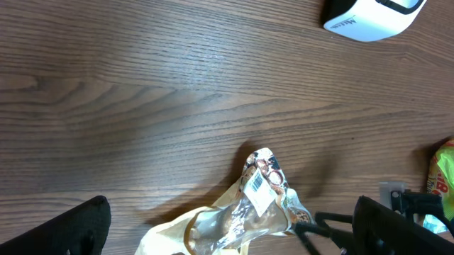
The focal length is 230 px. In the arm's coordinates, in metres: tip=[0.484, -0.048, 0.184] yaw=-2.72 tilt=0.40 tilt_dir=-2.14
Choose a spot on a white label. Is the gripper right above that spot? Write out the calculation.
White label: at (260, 194)
Spot straight below the gripper: (173, 119)
Gap right in the picture ≈ 0.098 m
Gap up in the picture ≈ -0.092 m
Picture right, in the arm's axes = (cos(yaw), sin(yaw)) = (cos(-2.72), sin(-2.72)) = (-0.912, -0.409)
Picture up, in the arm's axes = (-sin(yaw), cos(yaw)) = (0.409, -0.912)
Move = gap right * picture right + gap up * picture up = 0.098 * (-0.912, -0.409) + (-0.092) * (0.409, -0.912) = (-0.127, 0.044) m
New position = tip + move = (0.484, -0.048) + (-0.127, 0.044) = (0.357, -0.004) m
Distance to move = sqrt((-0.127)^2 + 0.044^2) = 0.134 m
Lined up (within 0.02 m)? 0.134 >= 0.02, so no
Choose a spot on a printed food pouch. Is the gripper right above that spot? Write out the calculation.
Printed food pouch: at (257, 210)
Spot straight below the gripper: (173, 119)
Gap right in the picture ≈ 0.093 m
Gap up in the picture ≈ -0.111 m
Picture right, in the arm's axes = (cos(yaw), sin(yaw)) = (cos(-2.72), sin(-2.72)) = (-0.912, -0.409)
Picture up, in the arm's axes = (-sin(yaw), cos(yaw)) = (0.409, -0.912)
Move = gap right * picture right + gap up * picture up = 0.093 * (-0.912, -0.409) + (-0.111) * (0.409, -0.912) = (-0.130, 0.063) m
New position = tip + move = (0.484, -0.048) + (-0.130, 0.063) = (0.354, 0.015) m
Distance to move = sqrt((-0.130)^2 + 0.063^2) = 0.144 m
Lined up (within 0.02 m)? 0.144 >= 0.02, so no
